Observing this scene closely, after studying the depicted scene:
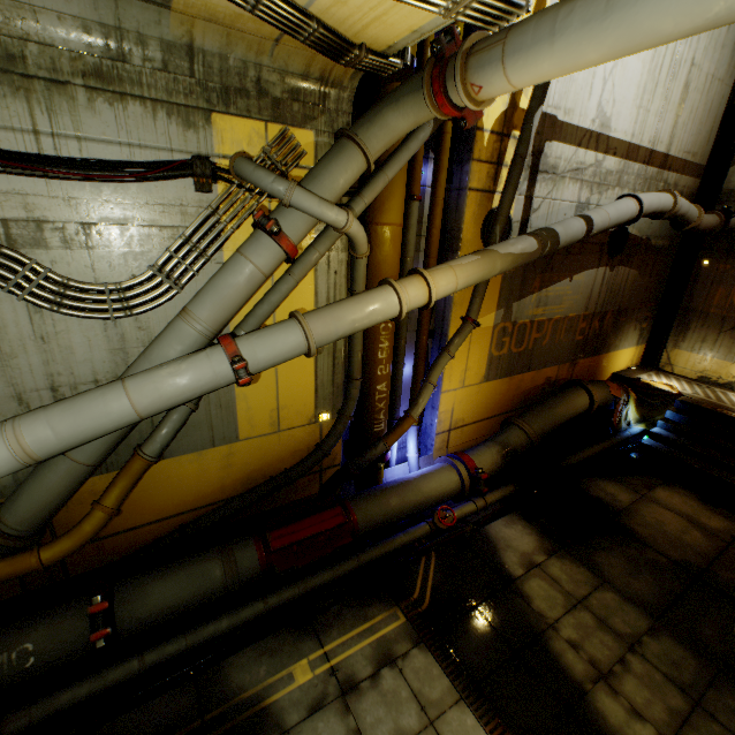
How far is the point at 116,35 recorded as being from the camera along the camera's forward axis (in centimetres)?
368

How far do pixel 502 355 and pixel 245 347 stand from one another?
21.2 ft

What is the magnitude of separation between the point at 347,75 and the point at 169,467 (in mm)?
5945

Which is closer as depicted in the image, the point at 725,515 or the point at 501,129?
the point at 501,129

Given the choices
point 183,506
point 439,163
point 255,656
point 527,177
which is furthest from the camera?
point 527,177

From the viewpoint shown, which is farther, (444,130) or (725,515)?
(725,515)

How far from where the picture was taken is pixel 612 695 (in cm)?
459

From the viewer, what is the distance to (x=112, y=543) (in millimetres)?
5424

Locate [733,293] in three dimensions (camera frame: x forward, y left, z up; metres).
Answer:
(10.83, -10.76, 2.19)

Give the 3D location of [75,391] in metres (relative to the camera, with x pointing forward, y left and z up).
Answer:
(4.56, 3.61, -0.29)

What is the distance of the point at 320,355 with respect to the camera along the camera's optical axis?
6.20 m

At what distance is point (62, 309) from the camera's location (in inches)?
164

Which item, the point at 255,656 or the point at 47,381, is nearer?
the point at 47,381

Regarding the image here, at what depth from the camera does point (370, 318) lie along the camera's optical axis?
499 cm

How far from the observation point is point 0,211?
146 inches

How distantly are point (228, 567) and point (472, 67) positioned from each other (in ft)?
21.9

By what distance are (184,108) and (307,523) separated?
5795mm

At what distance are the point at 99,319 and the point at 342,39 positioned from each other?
13.6ft

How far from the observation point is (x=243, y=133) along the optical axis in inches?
180

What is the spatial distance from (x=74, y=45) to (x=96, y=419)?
12.0ft

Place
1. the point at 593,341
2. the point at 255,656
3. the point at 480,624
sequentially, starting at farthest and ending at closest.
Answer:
the point at 593,341 → the point at 480,624 → the point at 255,656

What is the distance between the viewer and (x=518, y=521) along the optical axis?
287 inches

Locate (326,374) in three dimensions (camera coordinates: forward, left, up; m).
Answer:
(6.38, 0.70, -0.13)
